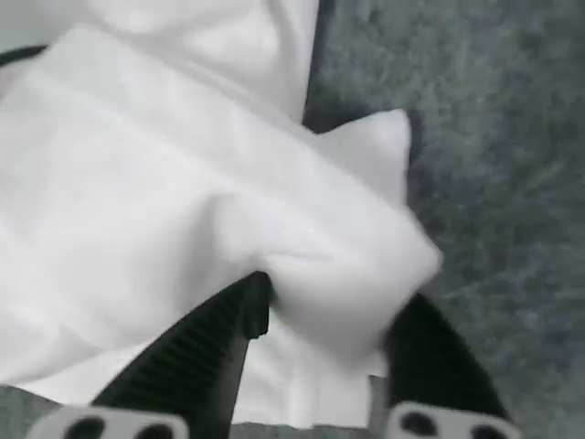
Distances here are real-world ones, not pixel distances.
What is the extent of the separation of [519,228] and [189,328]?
0.425 ft

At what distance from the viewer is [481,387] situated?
8.5 centimetres

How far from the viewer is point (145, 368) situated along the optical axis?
8.8cm

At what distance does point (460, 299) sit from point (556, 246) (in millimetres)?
42

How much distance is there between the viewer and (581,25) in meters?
0.136

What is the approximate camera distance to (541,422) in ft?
0.655

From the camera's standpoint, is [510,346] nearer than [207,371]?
No

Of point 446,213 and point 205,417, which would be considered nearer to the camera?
point 205,417

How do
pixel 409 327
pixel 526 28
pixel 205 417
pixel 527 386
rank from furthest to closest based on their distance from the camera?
pixel 527 386 > pixel 526 28 > pixel 409 327 > pixel 205 417

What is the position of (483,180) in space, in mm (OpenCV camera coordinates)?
(73, -13, 155)

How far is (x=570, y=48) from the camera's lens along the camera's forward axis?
0.459 ft

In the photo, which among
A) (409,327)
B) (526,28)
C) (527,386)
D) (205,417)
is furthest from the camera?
(527,386)

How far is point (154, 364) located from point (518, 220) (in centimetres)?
14.0

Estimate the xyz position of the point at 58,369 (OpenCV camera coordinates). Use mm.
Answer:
(-93, 62, 169)

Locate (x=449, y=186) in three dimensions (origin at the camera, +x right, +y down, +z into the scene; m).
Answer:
(0.061, -0.011, 0.156)

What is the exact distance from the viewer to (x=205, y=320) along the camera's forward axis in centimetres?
10.6

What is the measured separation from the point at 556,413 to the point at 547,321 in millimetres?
58

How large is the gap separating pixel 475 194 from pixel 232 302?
101 mm

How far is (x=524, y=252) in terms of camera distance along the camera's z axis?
16.4 centimetres

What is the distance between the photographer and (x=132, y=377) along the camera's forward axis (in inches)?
3.35

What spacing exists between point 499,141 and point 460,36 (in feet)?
0.132

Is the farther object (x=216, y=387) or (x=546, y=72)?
(x=546, y=72)

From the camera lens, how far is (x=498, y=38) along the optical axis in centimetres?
14.6
